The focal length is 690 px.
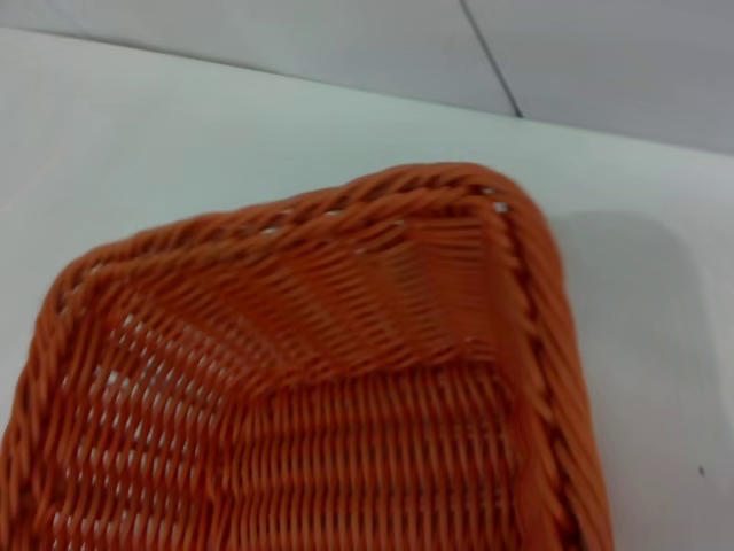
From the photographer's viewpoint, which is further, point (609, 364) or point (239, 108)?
point (239, 108)

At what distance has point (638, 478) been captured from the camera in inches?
9.28

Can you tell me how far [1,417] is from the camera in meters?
0.397

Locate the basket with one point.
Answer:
(345, 201)

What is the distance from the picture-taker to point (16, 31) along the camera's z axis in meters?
0.638

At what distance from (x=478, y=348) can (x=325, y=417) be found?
2.91 inches

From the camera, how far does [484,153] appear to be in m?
0.326

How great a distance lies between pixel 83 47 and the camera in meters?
0.561

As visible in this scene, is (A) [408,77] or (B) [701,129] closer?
(B) [701,129]

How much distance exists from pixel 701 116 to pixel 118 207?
13.28 inches

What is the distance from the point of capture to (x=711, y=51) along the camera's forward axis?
22.0cm

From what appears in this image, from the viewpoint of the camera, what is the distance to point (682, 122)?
0.263 m

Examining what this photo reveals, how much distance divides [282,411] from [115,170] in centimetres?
23.8

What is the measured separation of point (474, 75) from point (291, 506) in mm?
200

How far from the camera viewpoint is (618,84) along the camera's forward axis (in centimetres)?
26.1

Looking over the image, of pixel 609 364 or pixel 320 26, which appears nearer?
pixel 609 364

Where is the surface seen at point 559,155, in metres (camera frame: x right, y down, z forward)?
(0.081, -0.053, 0.306)

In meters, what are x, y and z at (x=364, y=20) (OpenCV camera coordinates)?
(-0.005, -0.115, 0.314)
